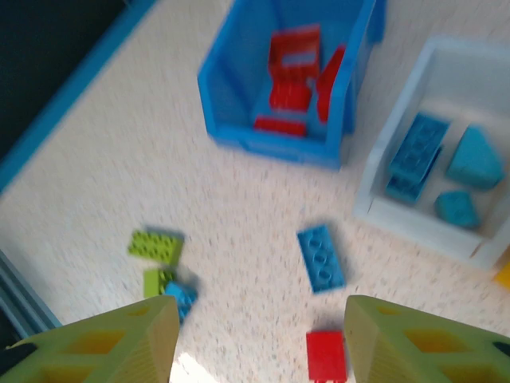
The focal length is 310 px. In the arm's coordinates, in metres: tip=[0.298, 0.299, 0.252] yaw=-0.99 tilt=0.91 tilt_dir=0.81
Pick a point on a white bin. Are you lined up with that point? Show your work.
White bin: at (415, 227)
Going straight down, the gripper lands at: (330, 326)
Gap right in the image ≈ 0.085 m
Gap up in the image ≈ 0.078 m
Image right, in the arm's axes = (cos(yaw), sin(yaw)) = (cos(-0.99), sin(-0.99)) = (0.549, -0.836)
Image up, in the arm's axes = (-sin(yaw), cos(yaw)) = (0.836, 0.549)
Move = gap right × image right + gap up × image up = 0.085 × (0.549, -0.836) + 0.078 × (0.836, 0.549) = (0.112, -0.028) m
New position = tip + move = (0.298, 0.299) + (0.112, -0.028) = (0.410, 0.271) m
Length of the move = √(0.112² + (-0.028)²) = 0.115 m
Lined up (within 0.02 m)? 0.115 ≥ 0.02, so no
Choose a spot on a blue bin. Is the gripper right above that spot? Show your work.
Blue bin: at (271, 141)
Going straight down, the gripper lands at: (330, 326)
Gap right in the image ≈ -0.038 m
Gap up in the image ≈ 0.179 m
Image right, in the arm's axes = (cos(yaw), sin(yaw)) = (cos(-0.99), sin(-0.99)) = (0.549, -0.836)
Image up, in the arm's axes = (-sin(yaw), cos(yaw)) = (0.836, 0.549)
Move = gap right × image right + gap up × image up = -0.038 × (0.549, -0.836) + 0.179 × (0.836, 0.549) = (0.129, 0.130) m
New position = tip + move = (0.298, 0.299) + (0.129, 0.130) = (0.427, 0.429) m
Length of the move = √(0.129² + 0.130²) = 0.183 m
Lined up (within 0.02 m)? 0.183 ≥ 0.02, so no
